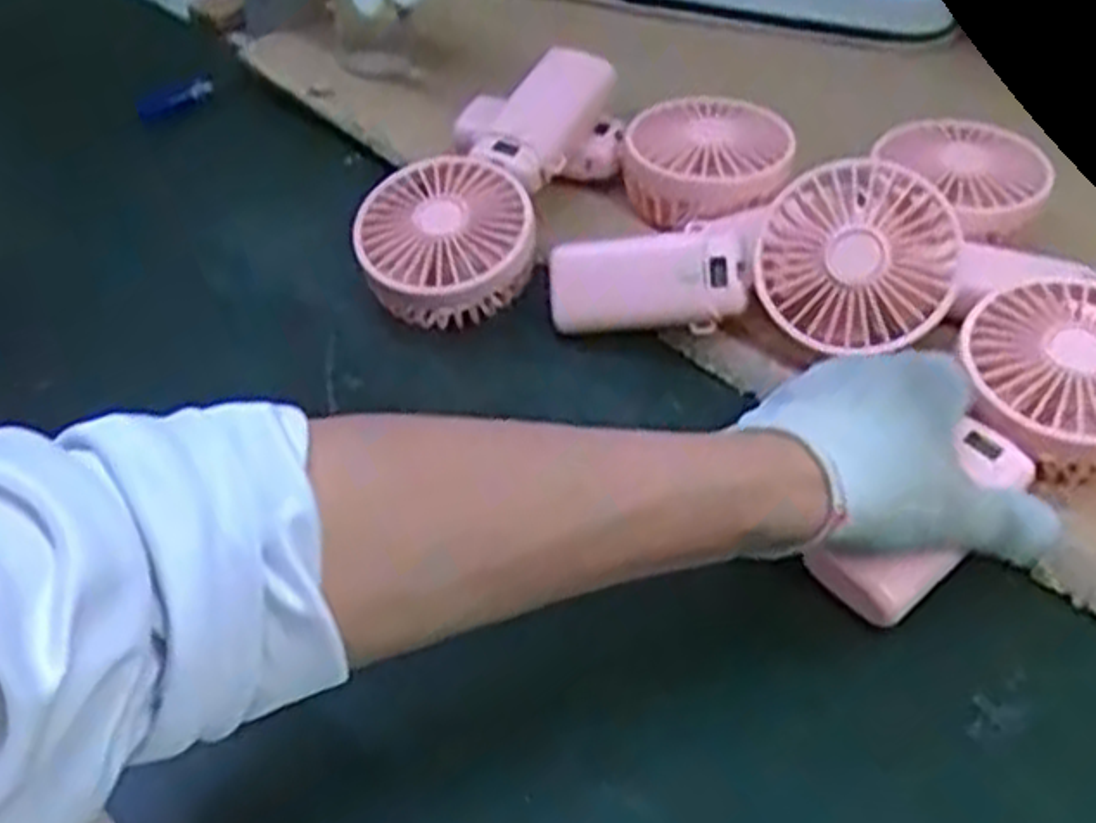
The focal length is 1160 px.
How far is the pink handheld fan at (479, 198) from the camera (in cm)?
57.7
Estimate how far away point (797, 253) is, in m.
0.489
